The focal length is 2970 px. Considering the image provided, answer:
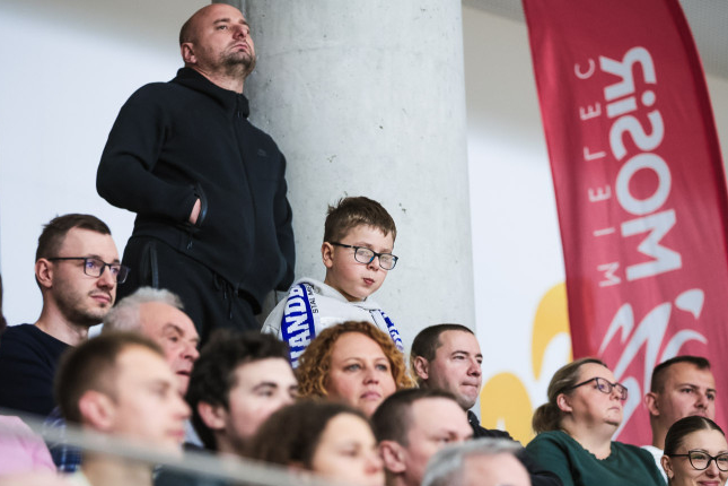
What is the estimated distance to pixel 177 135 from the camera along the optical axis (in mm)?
8036

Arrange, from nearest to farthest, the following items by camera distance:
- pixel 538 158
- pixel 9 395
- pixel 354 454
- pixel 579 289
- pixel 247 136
pixel 354 454 → pixel 9 395 → pixel 247 136 → pixel 579 289 → pixel 538 158

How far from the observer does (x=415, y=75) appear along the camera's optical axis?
29.0 ft

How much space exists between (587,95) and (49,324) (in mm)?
3989

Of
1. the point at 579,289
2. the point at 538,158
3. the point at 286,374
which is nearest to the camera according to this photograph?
the point at 286,374

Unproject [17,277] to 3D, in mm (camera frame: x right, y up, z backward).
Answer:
(-1402, -139, -12036)

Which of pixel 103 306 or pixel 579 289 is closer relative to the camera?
pixel 103 306

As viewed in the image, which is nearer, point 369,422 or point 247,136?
point 369,422

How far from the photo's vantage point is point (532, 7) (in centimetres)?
1069

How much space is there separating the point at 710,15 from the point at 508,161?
1440mm

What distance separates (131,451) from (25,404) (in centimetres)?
366

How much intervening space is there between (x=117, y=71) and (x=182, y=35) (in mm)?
4666

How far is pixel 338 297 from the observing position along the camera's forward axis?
7.92m

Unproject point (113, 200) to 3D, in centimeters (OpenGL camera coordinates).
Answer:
(-65, 11, -772)

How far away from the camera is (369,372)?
21.8 feet

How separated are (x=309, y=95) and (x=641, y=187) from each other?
236cm

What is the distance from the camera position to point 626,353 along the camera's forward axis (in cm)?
1065

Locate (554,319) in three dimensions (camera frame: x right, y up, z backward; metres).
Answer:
(1.02, -0.41, -15.94)

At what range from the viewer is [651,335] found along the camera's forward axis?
10650 millimetres

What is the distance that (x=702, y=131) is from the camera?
434 inches

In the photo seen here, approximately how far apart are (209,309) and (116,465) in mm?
4752

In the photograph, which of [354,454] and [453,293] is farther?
[453,293]

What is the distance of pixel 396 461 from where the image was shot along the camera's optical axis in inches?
226
